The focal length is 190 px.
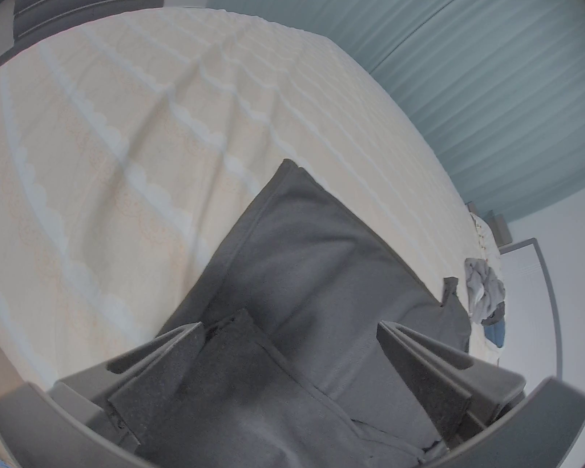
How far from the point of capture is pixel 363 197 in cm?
25.9

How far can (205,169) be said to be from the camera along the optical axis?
0.479ft

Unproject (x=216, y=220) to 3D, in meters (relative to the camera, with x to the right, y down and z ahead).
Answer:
(-0.059, -0.011, 0.139)

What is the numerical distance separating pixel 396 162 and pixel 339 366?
1.432ft

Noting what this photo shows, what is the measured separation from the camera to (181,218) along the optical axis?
0.413 feet

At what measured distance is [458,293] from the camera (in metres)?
0.385

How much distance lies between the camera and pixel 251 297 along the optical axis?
5.07 inches

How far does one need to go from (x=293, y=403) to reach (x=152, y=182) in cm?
20.0

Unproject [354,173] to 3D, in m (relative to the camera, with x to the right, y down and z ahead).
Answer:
(0.093, -0.091, 0.269)

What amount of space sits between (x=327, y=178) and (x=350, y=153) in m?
0.095

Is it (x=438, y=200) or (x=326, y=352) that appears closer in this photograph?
(x=326, y=352)

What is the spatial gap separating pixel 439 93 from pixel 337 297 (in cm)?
163.2

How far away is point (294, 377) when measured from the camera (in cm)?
12.1

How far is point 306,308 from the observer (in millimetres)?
147

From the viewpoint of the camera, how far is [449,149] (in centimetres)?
113.7

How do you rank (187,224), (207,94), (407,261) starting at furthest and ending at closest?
1. (407,261)
2. (207,94)
3. (187,224)

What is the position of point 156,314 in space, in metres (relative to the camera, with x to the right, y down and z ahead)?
(-0.086, 0.051, 0.098)

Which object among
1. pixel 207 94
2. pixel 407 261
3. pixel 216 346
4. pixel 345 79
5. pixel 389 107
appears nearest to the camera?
pixel 216 346

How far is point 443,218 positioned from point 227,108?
2.084 ft

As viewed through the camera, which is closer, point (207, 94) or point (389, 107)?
point (207, 94)

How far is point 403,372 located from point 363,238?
0.527ft

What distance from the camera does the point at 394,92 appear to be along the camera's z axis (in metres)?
1.084

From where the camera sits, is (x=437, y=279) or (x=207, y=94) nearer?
(x=207, y=94)
